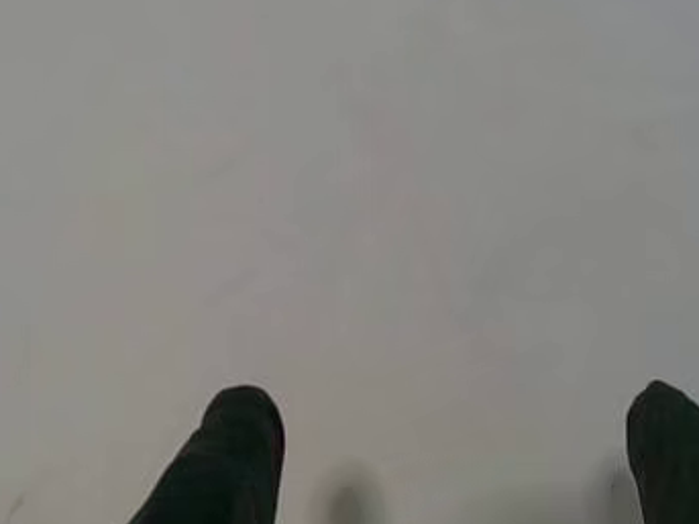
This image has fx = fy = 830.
Now determine: the spot at pixel column 404, row 74 or the spot at pixel column 351, row 457, which is farther from the camera? Return JSON.
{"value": "spot at pixel column 404, row 74"}
For this image, determine the depth of the spot at pixel column 139, row 223. I need it in cm. Return JSON.
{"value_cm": 22.5}
depth of the spot at pixel column 481, row 357
I need it in cm. Return JSON.
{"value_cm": 17.5}
Camera-wise, the spot at pixel column 257, row 255 or the spot at pixel column 526, row 312, which is closer? Return JSON.
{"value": "spot at pixel column 526, row 312"}
Tell me the distance from the camera to the spot at pixel column 357, row 312. I need it in cm. Return JSON.
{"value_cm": 19.1}
How far apart, point to point, are the spot at pixel column 357, row 312 and the spot at pixel column 404, row 74? I need it in cm. Return JSON.
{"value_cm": 6.6}
